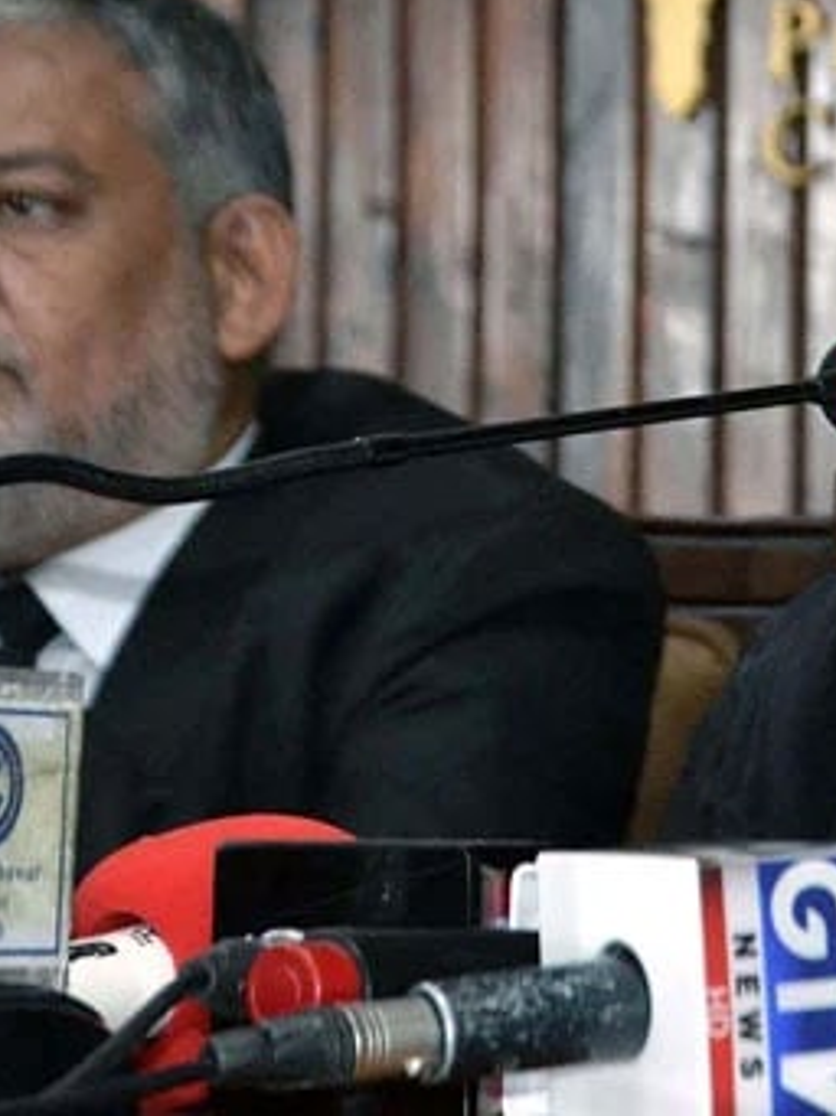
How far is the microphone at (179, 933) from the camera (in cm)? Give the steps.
Edges: (317, 819), (143, 1115)
Actual size across the view ≈ 9.3 cm
Size in pixels = sqrt((317 - 143)^2 + (1115 - 819)^2) = 343 px
Focal length ≈ 8910 px
Distance from the camera = focal length * actual size / size in pixels = 8910 * 9.3 / 343 = 241.6 cm
